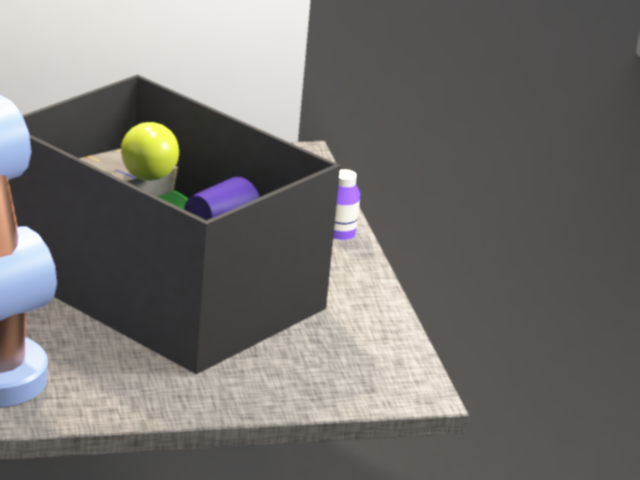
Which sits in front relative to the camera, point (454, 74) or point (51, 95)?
point (51, 95)
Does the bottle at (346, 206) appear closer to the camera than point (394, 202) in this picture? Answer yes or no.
yes
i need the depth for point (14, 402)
roughly 2.65 metres
